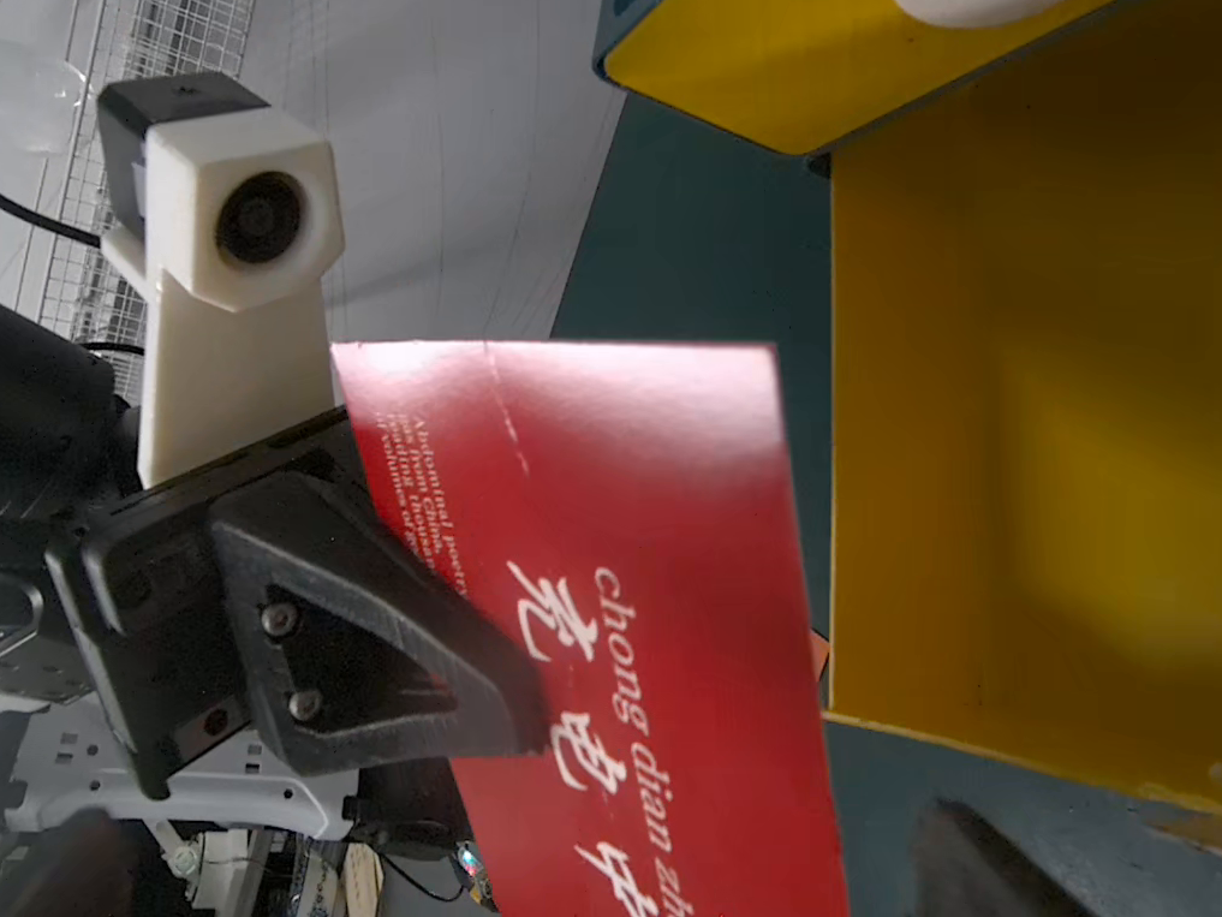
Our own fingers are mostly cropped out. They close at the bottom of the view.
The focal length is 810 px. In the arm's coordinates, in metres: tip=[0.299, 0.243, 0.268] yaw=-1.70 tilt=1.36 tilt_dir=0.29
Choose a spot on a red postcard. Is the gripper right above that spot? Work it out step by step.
Red postcard: at (574, 469)
Going straight down, the gripper lands at: (796, 898)
Error right in the picture ≈ 0.010 m, after correcting for the viewing angle (in raw pixels, the point is left of the landing spot)
Error up in the picture ≈ 0.048 m
Picture right, in the arm's axes = (cos(yaw), sin(yaw)) = (cos(-1.70), sin(-1.70)) = (-0.129, -0.992)
Picture up, in the arm's axes = (-sin(yaw), cos(yaw)) = (0.992, -0.129)
Move = error right × picture right + error up × picture up = 0.010 × (-0.129, -0.992) + 0.048 × (0.992, -0.129) = (0.046, -0.016) m
Goal = tip + move = (0.299, 0.243) + (0.046, -0.016) = (0.345, 0.227) m
Length of the move = √(0.046² + (-0.016)²) = 0.049 m
Lined up (within 0.02 m)? 0.049 ≥ 0.02, so no
